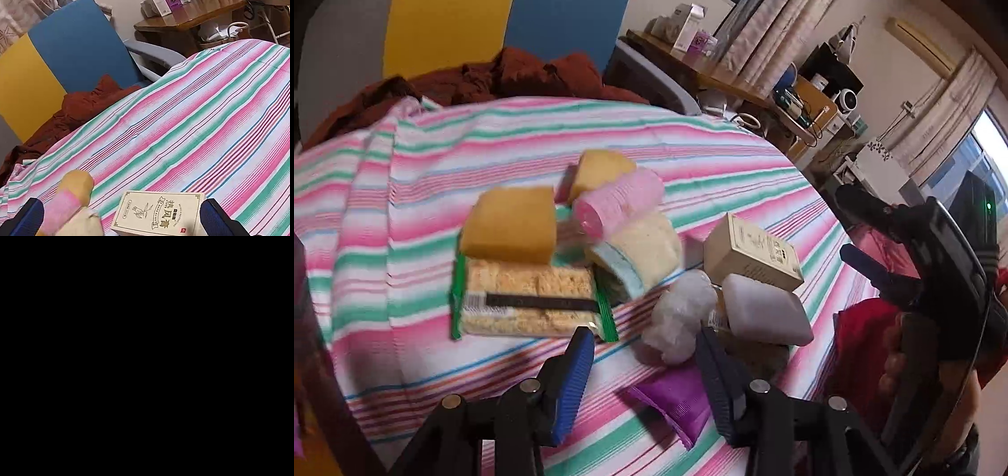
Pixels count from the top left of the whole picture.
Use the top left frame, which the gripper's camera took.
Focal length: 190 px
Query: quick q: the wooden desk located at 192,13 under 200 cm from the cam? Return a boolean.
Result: True
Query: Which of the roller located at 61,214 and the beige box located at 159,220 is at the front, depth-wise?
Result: The beige box.
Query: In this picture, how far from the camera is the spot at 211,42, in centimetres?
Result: ~89 cm.
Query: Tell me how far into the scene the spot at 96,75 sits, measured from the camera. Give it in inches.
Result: ~36 in.
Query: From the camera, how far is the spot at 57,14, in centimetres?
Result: ~78 cm.
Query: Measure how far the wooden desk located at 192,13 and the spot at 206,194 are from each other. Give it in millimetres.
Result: ~936 mm.
